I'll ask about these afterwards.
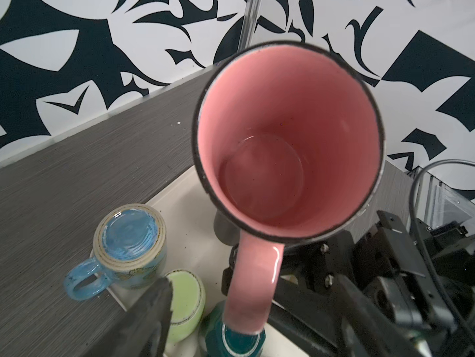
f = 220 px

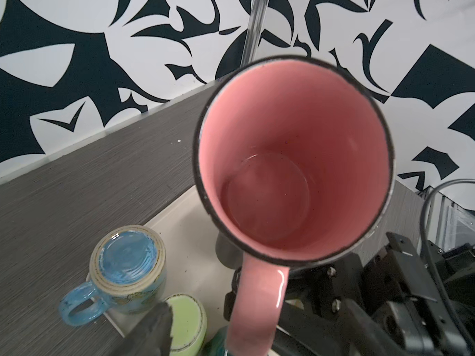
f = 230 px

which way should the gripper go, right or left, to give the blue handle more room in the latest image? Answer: right
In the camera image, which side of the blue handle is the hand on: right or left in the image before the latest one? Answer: right
